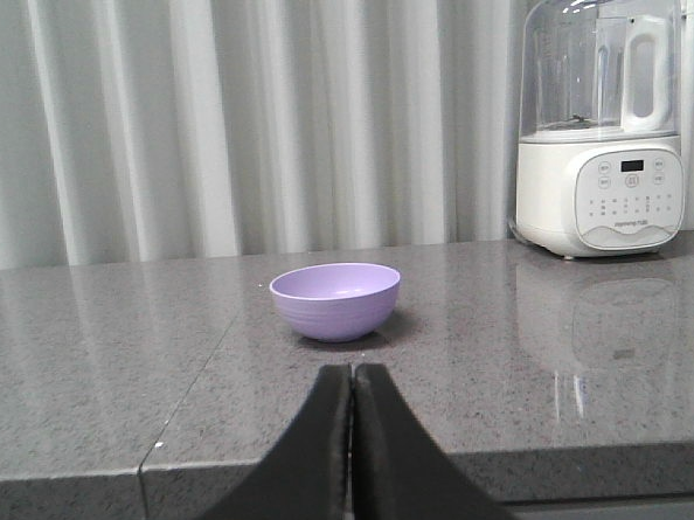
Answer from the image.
Q: Along the approach axis only, how far from the fingertips to the lavender bowl @ (335, 303)? Answer in centimetres. A rough figure will do.
A: 38
Q: Looking at the image, does the lavender bowl @ (335, 303) sit to the right of the end effector? Return a boolean.
A: False
